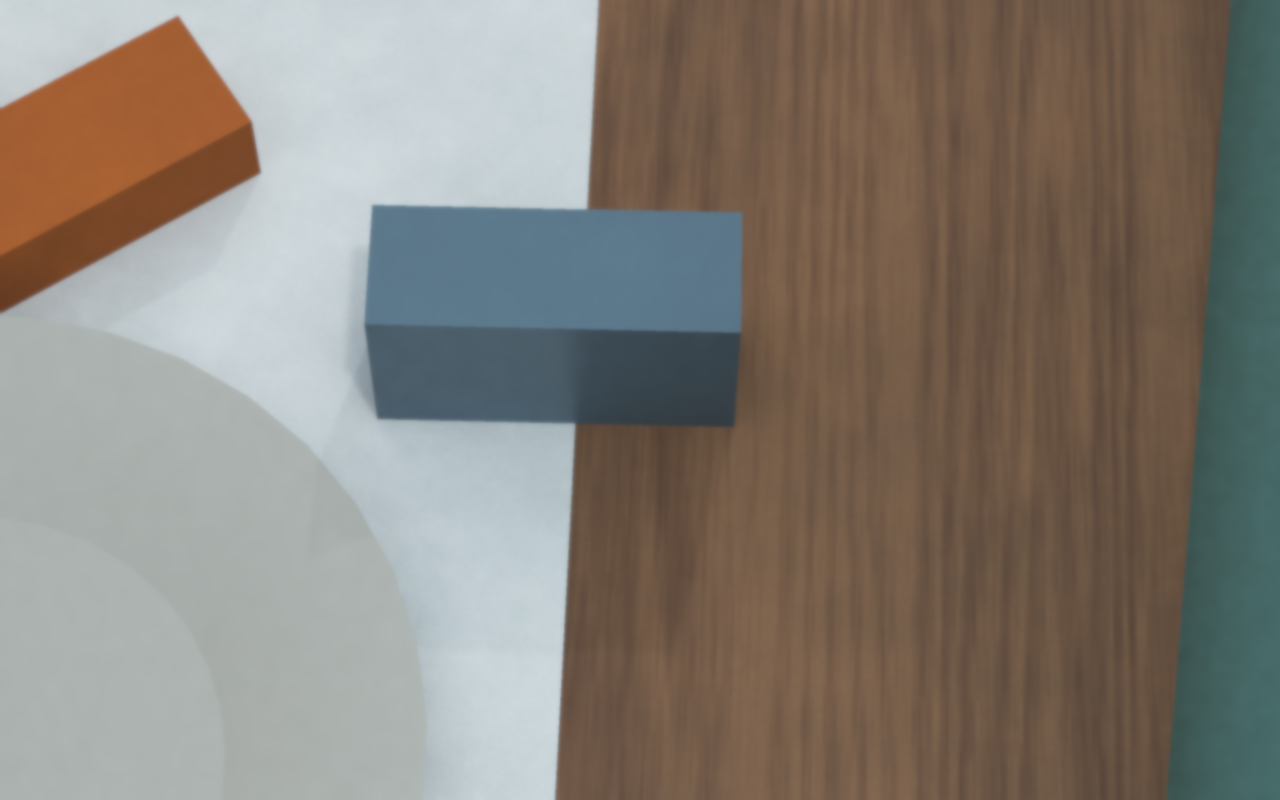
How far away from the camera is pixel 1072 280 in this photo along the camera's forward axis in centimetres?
85.6

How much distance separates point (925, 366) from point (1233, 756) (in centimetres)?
18.5

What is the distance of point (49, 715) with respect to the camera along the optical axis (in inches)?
31.43

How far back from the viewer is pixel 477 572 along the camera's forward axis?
2.689ft

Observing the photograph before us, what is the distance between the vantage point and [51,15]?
889 mm

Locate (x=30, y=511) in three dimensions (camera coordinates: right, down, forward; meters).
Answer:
(-0.146, 0.027, 0.820)

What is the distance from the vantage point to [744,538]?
0.82 metres

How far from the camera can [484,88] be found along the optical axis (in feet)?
2.89

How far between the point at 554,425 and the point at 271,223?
0.299 ft

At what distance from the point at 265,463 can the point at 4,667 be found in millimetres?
77

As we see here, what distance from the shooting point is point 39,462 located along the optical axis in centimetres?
82.2

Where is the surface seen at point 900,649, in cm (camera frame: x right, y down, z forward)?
(6.2, 5.9, 81.1)

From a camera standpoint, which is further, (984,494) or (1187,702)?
(984,494)

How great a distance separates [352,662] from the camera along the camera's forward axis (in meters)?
0.79

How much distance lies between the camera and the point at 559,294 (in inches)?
31.36

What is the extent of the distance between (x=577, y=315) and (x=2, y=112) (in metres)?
0.16

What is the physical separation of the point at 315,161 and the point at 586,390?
0.10m

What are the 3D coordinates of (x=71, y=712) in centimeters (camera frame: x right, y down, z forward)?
(-13.2, 7.3, 79.9)

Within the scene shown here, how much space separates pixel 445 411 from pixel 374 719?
0.09 metres
